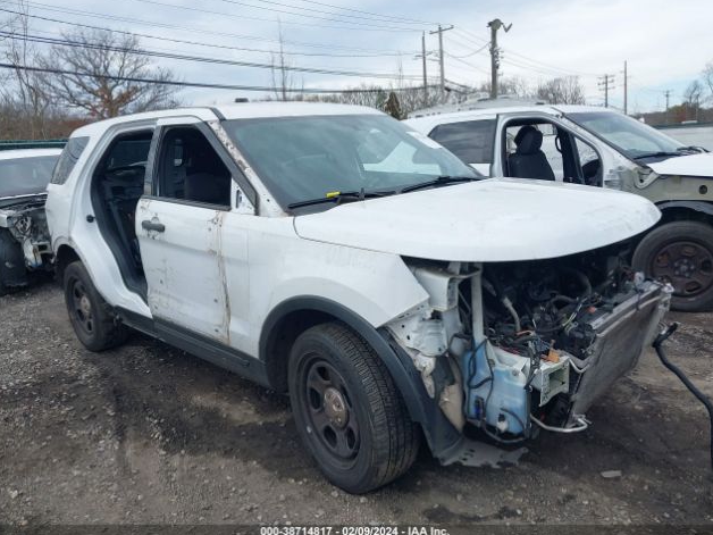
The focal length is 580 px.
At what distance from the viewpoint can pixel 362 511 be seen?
2878 mm

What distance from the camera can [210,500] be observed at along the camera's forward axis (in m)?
3.07

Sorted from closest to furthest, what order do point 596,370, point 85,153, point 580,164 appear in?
point 596,370 < point 85,153 < point 580,164

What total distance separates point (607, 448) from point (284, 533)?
1867 mm

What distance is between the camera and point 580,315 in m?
2.73

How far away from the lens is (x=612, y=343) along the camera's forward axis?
2.79m

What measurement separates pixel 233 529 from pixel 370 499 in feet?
2.27

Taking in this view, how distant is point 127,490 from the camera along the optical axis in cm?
322

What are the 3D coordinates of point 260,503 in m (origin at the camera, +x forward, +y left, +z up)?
(3.00, 0.50, -1.22)

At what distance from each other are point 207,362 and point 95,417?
3.40ft

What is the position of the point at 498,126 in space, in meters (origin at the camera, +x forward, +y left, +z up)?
(6.42, -1.58, 1.56)

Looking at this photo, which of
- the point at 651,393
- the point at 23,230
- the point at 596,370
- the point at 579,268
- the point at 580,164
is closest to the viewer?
the point at 596,370

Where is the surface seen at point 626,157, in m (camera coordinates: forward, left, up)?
(5.72, -2.66, 1.09)

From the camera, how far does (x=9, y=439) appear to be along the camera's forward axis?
386cm

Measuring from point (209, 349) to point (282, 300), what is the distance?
0.97 m

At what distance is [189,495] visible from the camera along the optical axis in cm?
312

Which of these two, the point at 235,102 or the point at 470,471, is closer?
the point at 470,471

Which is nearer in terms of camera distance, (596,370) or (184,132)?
(596,370)

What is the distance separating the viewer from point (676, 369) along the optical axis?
10.7 ft

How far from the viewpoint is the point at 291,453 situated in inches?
136

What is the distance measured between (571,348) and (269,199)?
170 cm

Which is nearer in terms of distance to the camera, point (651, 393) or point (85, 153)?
point (651, 393)

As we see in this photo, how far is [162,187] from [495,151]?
3781 mm
